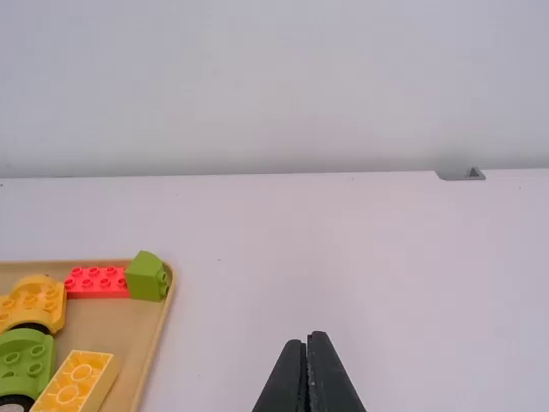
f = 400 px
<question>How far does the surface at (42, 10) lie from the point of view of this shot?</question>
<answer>0.491 m</answer>
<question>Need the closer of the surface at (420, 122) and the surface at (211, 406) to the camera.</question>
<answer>The surface at (211, 406)</answer>
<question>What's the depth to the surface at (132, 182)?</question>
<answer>0.556 m</answer>
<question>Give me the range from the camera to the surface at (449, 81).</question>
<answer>0.520 m</answer>
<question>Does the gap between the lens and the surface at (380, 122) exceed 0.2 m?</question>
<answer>Yes</answer>
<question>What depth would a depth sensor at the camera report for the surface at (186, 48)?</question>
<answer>0.508 m</answer>
